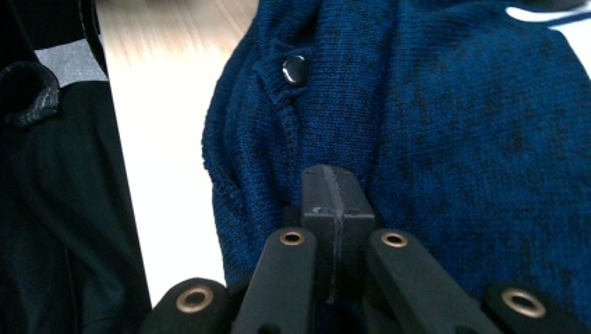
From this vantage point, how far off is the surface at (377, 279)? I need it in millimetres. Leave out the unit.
64
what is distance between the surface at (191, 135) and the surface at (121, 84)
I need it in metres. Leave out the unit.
0.065
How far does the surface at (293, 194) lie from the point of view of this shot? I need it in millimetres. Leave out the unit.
110
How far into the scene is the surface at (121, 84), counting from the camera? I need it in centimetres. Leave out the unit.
17.7
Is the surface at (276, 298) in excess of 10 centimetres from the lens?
No
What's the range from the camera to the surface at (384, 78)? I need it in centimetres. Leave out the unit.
14.2
